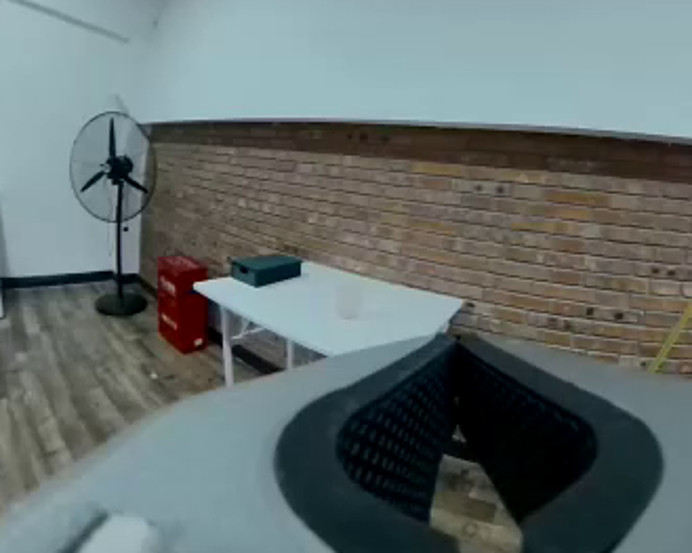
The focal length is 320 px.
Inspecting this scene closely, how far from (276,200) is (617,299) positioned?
1.645 meters

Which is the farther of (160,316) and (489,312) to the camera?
(160,316)

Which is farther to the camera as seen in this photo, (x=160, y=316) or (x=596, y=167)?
(x=160, y=316)

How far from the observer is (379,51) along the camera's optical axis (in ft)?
3.528

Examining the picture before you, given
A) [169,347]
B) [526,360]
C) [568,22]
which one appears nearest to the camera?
[526,360]

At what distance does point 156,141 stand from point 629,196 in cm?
334.4

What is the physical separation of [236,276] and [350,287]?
50.4 centimetres

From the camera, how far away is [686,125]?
20.01 inches

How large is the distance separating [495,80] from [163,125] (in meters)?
2.733

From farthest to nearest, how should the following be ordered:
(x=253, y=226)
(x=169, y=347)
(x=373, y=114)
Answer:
(x=169, y=347), (x=253, y=226), (x=373, y=114)

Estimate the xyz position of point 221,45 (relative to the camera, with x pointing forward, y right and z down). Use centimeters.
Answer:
(170.3, -88.4, -137.1)

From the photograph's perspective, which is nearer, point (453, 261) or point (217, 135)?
point (453, 261)

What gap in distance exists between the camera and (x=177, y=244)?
2.473 m

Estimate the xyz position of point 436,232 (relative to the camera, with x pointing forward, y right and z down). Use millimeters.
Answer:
(1218, 352, -168)

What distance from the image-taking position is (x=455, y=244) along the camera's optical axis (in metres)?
1.182

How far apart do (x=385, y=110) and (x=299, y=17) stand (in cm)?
79.5

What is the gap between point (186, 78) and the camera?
77.72 inches

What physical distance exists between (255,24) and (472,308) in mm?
1898

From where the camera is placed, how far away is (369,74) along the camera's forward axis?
1123 millimetres

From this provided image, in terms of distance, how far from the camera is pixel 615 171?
77.3 centimetres

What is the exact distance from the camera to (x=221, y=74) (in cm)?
170.9

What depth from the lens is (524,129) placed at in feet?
2.755

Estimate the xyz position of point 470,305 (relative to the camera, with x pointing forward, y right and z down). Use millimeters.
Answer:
(1193, 470, 130)
